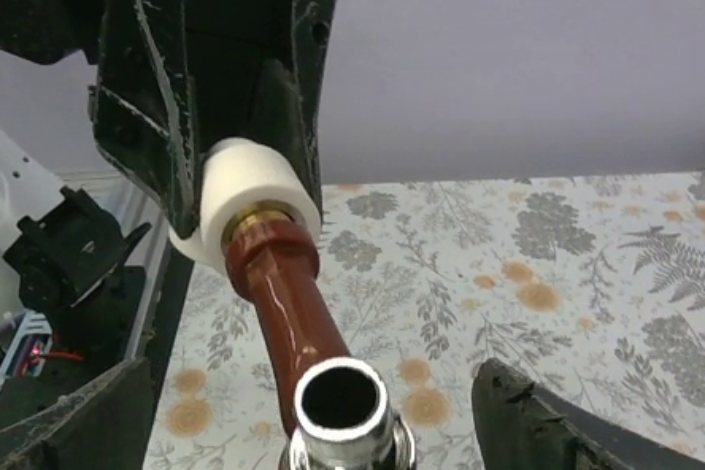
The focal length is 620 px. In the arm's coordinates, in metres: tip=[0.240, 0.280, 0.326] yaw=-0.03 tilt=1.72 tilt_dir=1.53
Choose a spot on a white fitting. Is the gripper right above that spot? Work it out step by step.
White fitting: at (246, 172)
Spot straight below the gripper: (310, 374)
Offset right in the image ≈ -0.019 m
Offset up in the image ≈ 0.070 m
Image right, in the arm's axes = (cos(yaw), sin(yaw)) = (cos(-0.03), sin(-0.03)) = (1.000, -0.030)
Image up, in the arm's axes = (-sin(yaw), cos(yaw)) = (0.030, 1.000)
Move = offset right × image right + offset up × image up = -0.019 × (1.000, -0.030) + 0.070 × (0.030, 1.000) = (-0.017, 0.071) m
Goal = tip + move = (0.240, 0.280) + (-0.017, 0.071) = (0.223, 0.351) m
Length of the move = √((-0.017)² + 0.071²) = 0.073 m
Lined up (within 0.02 m)? 0.073 ≥ 0.02, so no
